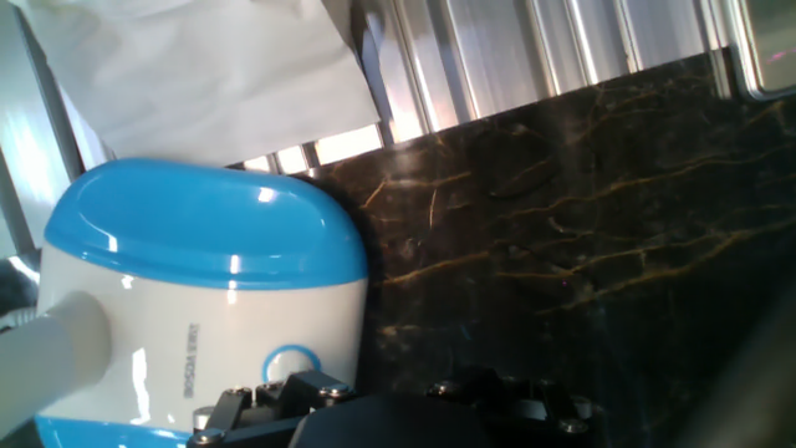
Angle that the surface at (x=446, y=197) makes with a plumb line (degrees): 90 degrees
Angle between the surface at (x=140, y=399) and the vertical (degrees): 87 degrees
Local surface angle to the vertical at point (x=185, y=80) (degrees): 45 degrees
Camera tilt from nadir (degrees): 7 degrees
